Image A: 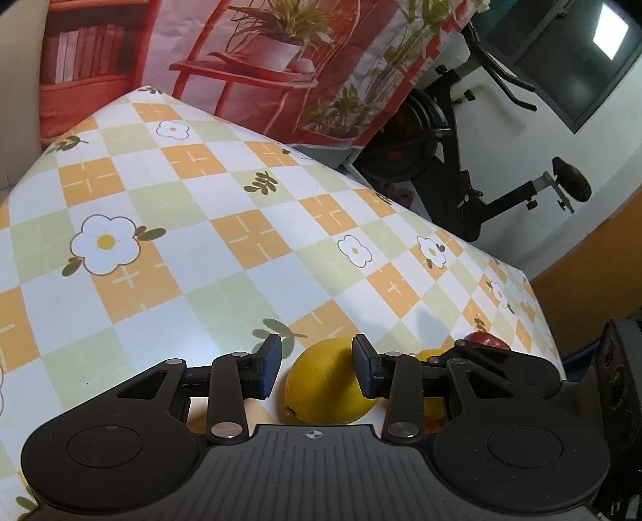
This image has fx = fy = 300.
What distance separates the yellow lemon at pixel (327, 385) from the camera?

5.9 inches

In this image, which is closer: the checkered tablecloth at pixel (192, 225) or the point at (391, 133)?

the checkered tablecloth at pixel (192, 225)

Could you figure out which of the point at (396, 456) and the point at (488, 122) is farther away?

the point at (488, 122)

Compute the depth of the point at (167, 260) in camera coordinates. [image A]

8.0 inches

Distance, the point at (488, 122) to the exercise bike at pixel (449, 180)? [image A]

17.1 inches

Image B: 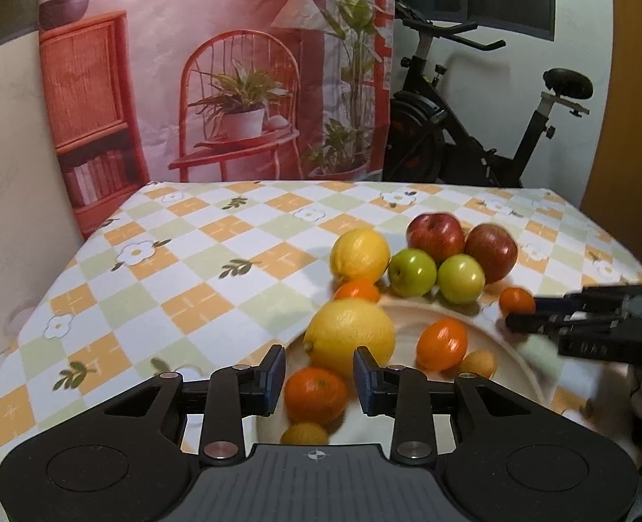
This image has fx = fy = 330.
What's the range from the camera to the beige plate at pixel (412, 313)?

10.2 inches

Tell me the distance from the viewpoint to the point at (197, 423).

7.7 inches

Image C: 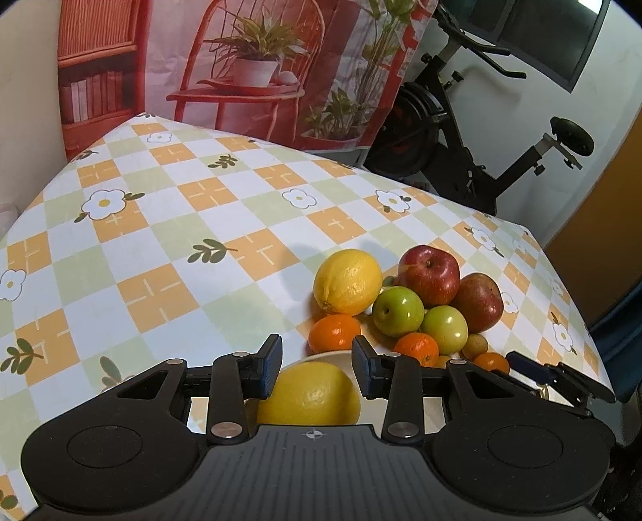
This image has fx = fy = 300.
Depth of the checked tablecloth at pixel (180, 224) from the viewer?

11.1 inches

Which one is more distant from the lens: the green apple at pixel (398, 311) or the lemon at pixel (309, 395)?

the green apple

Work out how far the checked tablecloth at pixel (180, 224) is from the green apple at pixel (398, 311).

8.9 inches

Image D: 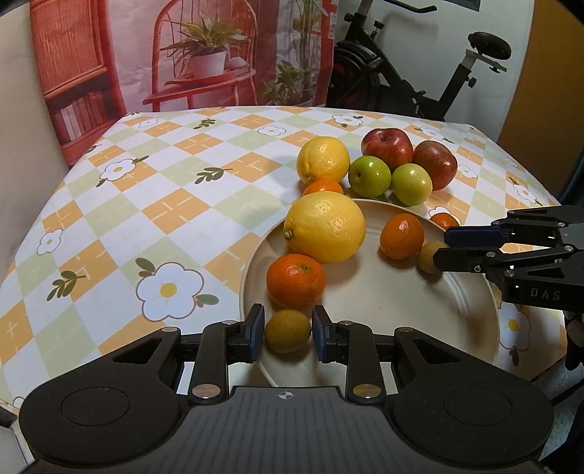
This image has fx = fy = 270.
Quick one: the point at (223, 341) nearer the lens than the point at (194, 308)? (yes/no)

yes

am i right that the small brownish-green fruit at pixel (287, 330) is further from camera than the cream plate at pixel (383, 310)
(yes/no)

no

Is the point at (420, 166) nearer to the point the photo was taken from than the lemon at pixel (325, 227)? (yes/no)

no

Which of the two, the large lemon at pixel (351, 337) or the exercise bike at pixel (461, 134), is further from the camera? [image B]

the exercise bike

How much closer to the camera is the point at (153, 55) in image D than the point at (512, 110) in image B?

25.0 inches

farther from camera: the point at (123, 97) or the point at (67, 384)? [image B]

the point at (123, 97)

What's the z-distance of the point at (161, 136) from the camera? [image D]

15.2 inches

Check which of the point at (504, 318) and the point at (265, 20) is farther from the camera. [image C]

the point at (265, 20)

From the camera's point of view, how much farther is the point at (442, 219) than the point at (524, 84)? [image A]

23.5 inches

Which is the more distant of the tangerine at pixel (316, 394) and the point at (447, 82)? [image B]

the point at (447, 82)

